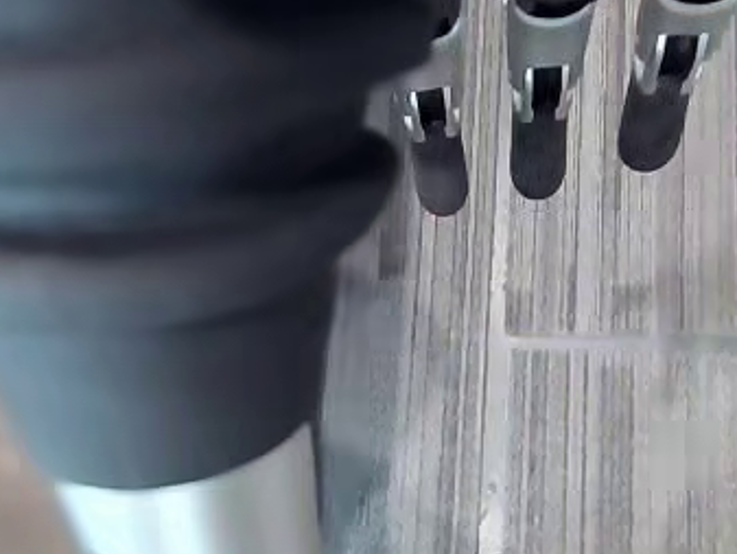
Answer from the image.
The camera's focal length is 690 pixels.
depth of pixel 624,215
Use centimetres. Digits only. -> 61.3
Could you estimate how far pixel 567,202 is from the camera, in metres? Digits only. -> 0.633
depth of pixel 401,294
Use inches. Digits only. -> 25.6
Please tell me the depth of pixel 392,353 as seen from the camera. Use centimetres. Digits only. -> 63.4
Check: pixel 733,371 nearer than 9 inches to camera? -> No
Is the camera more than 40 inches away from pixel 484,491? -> No
